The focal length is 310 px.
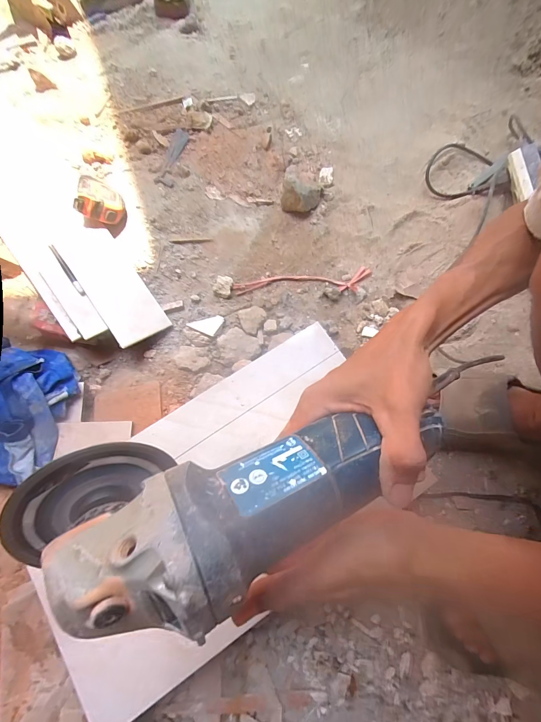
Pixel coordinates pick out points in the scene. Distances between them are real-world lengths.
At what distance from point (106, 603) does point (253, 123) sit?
2.824 feet

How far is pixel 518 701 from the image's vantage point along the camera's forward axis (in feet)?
1.385

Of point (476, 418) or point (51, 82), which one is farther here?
point (51, 82)

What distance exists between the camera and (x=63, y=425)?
1.652 feet

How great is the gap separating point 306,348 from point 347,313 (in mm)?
168

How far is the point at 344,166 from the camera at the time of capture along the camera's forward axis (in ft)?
2.173

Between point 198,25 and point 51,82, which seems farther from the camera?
point 198,25

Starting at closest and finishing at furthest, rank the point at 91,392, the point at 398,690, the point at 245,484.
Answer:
the point at 245,484, the point at 398,690, the point at 91,392

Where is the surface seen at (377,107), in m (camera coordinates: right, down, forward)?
(0.234, -0.557, 0.681)

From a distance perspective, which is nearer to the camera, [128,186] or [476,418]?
[476,418]

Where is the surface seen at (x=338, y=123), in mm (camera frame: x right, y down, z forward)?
(151, -528, 690)

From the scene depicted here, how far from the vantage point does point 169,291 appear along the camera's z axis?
607 mm

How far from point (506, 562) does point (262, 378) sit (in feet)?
1.032

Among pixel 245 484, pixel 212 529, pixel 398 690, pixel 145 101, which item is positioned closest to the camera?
pixel 212 529

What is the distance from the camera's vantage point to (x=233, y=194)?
65.7 centimetres

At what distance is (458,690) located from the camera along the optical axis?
0.426m

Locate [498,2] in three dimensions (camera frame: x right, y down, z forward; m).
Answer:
(0.470, -0.739, 0.640)

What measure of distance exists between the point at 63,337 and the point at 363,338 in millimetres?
546

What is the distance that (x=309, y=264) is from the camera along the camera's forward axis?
1.990ft

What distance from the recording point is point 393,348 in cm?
22.9

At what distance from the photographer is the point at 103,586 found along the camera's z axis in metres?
0.137

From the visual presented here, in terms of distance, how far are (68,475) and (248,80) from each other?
3.009ft

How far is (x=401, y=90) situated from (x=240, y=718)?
45.32 inches
